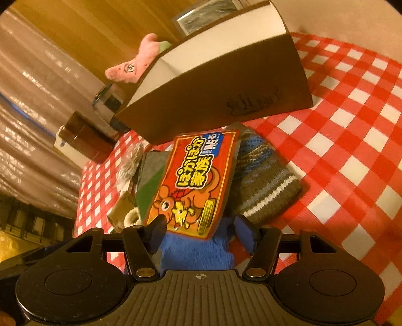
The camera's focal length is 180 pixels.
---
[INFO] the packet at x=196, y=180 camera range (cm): 21.5
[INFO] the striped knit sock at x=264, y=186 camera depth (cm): 19.1
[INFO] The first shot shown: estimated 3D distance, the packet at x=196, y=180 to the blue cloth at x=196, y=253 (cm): 8.2
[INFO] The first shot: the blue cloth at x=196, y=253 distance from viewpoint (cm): 18.0
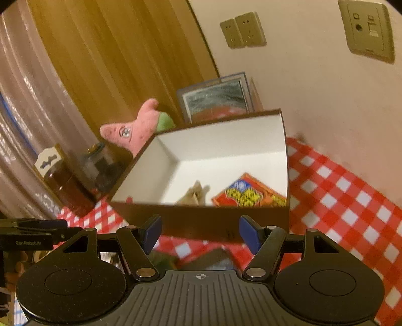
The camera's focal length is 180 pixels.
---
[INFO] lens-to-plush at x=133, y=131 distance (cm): 53.4
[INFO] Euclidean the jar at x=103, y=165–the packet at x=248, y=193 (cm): 42.0
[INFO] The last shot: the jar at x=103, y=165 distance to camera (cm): 51.7
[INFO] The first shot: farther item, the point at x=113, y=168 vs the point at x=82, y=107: point at x=82, y=107
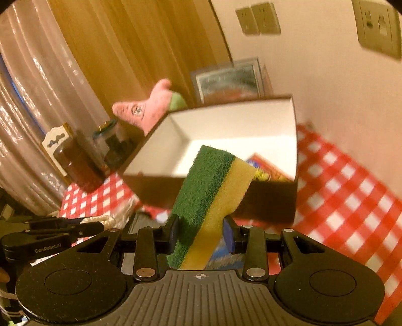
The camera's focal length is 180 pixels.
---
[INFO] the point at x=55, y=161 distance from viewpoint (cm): 122.0
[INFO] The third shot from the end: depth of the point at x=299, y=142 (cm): 20.6
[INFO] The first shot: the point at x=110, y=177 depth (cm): 49.4
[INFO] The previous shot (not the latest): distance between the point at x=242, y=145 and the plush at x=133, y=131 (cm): 32.2
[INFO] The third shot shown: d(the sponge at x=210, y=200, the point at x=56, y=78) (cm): 157.5
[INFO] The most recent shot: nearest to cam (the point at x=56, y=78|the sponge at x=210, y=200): sponge at x=210, y=200
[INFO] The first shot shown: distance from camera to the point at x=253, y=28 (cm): 31.3
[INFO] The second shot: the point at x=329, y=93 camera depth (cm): 26.9
